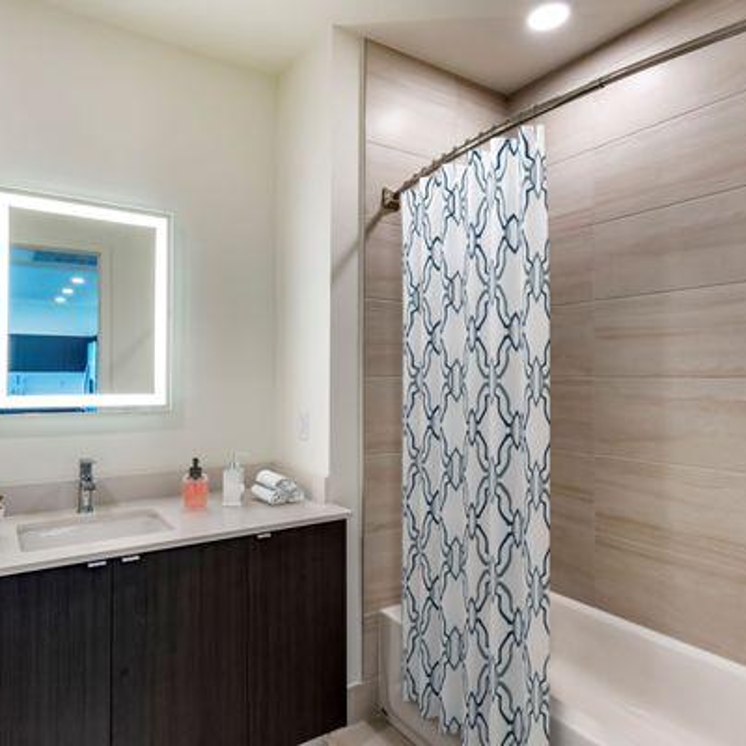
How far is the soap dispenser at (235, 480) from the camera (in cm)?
199.2
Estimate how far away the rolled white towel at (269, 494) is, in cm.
199.1
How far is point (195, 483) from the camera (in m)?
1.92
